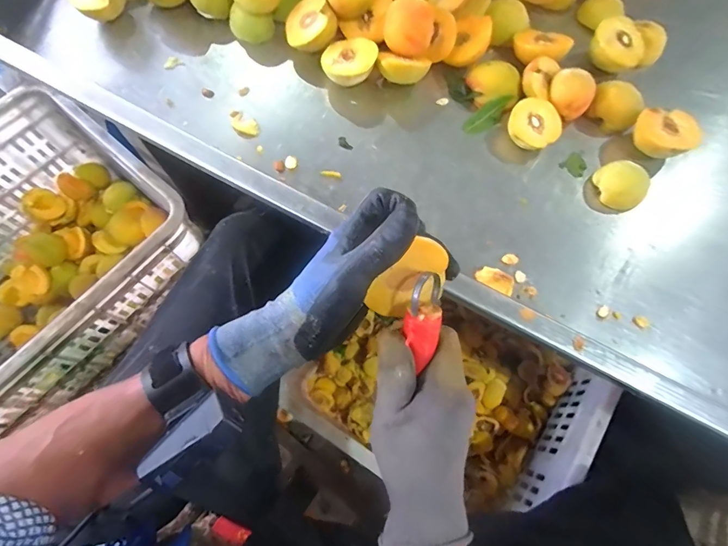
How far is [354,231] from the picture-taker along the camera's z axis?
0.957 feet

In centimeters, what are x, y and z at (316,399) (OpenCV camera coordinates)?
(-7.1, 18.9, 61.3)

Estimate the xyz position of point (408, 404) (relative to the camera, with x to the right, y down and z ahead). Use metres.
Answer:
(0.029, 0.086, 0.266)

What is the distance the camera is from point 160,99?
0.48m

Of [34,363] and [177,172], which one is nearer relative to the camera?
[34,363]

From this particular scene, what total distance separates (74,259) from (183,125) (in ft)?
1.49

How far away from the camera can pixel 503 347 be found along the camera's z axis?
0.64 metres

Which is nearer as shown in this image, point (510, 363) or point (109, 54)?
point (109, 54)

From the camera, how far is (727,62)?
54.4cm

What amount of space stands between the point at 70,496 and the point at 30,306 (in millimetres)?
666

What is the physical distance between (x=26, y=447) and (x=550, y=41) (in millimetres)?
613

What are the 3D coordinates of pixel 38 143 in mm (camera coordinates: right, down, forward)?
(-553, -221, 698)

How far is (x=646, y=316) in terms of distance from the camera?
40.3cm

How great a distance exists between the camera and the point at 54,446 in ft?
0.86

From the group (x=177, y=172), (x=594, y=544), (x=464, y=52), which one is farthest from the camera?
(x=177, y=172)

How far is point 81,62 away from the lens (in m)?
0.48

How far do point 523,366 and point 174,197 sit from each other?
561 mm

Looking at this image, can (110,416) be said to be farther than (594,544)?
No

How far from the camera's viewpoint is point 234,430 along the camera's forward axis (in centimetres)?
25.0

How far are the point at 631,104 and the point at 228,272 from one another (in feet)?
1.55

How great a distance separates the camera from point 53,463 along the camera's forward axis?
0.26 meters

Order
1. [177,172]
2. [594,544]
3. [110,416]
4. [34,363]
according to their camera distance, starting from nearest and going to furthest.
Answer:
[110,416]
[594,544]
[34,363]
[177,172]

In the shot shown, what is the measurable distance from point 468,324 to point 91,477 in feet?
1.71
